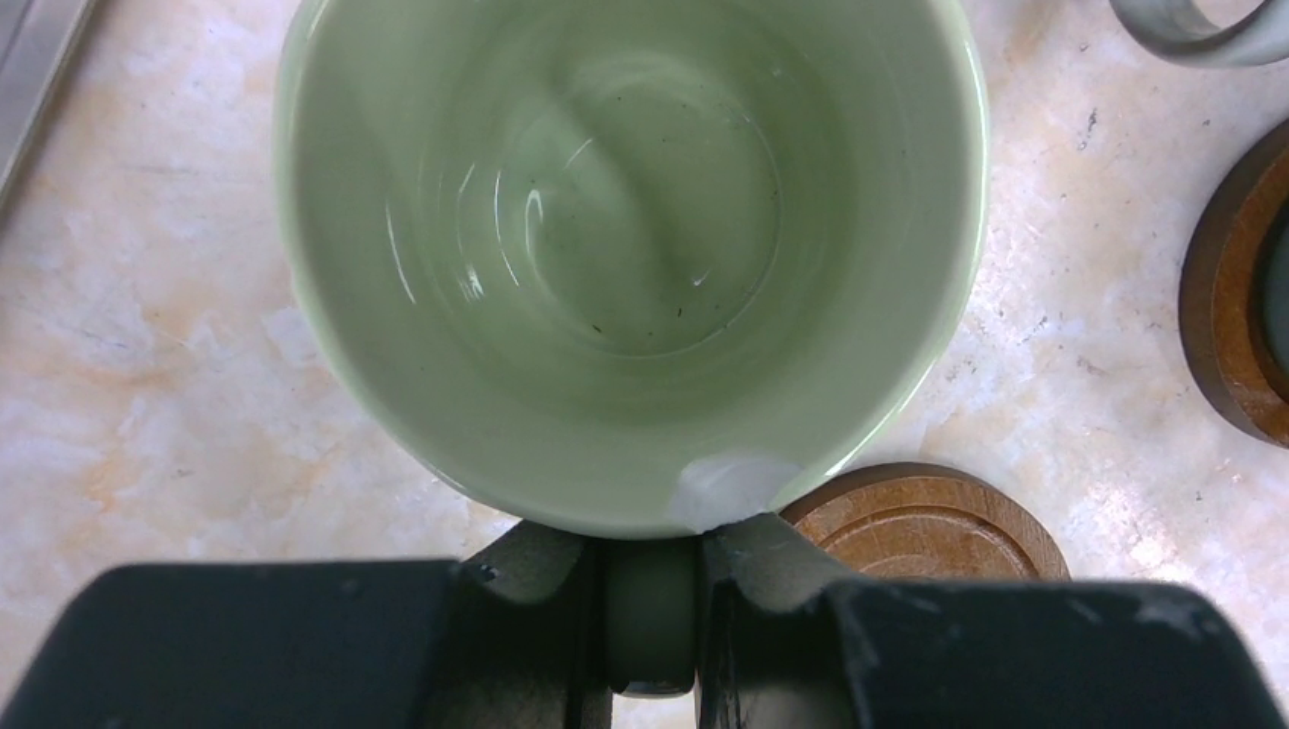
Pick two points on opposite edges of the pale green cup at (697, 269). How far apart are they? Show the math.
Real span ≈ 8.8 cm
Edge pixels: (292, 269), (973, 269)
Apparent span = 973 − 292 = 681 px
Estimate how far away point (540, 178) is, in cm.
14.0
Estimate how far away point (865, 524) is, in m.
0.194
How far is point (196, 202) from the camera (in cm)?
17.4
